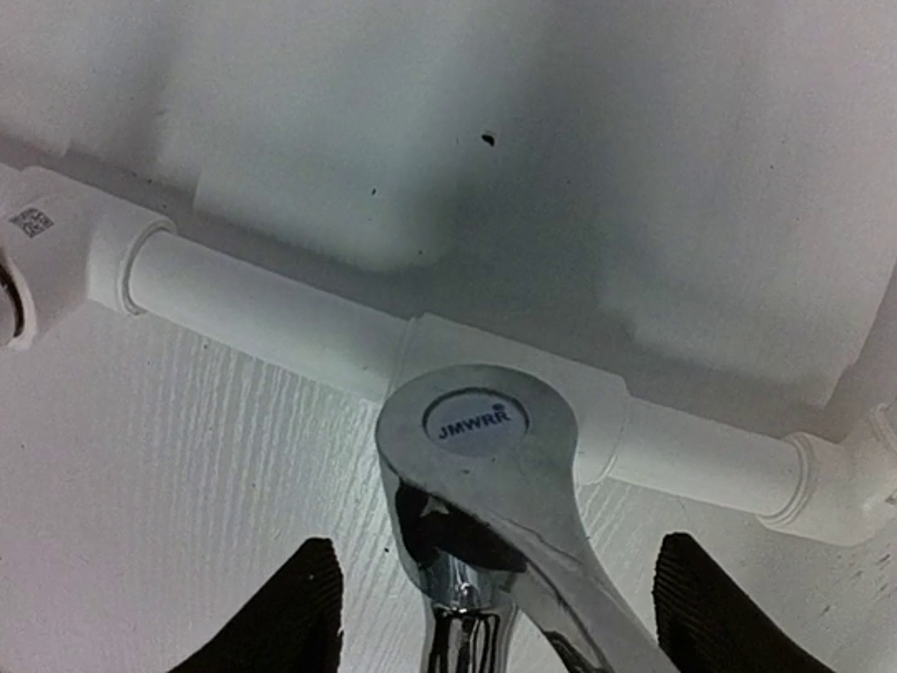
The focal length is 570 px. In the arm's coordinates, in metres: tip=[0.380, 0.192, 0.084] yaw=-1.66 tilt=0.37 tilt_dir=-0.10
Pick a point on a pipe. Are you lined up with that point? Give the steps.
Pipe: at (329, 339)
Spot straight below the gripper: (505, 413)
Offset right in the image ≈ -0.049 m
Offset up in the image ≈ 0.029 m
Image right, in the arm's axes = (cos(yaw), sin(yaw)) = (cos(-1.66), sin(-1.66)) = (-0.089, -0.996)
Image up, in the arm's axes = (-sin(yaw), cos(yaw)) = (0.996, -0.089)
Move = offset right * image right + offset up * image up = -0.049 * (-0.089, -0.996) + 0.029 * (0.996, -0.089) = (0.033, 0.046) m
Goal = tip + move = (0.380, 0.192) + (0.033, 0.046) = (0.413, 0.238) m
Distance to move = sqrt(0.033^2 + 0.046^2) = 0.057 m
Lined up (within 0.02 m)? 0.057 >= 0.02, so no
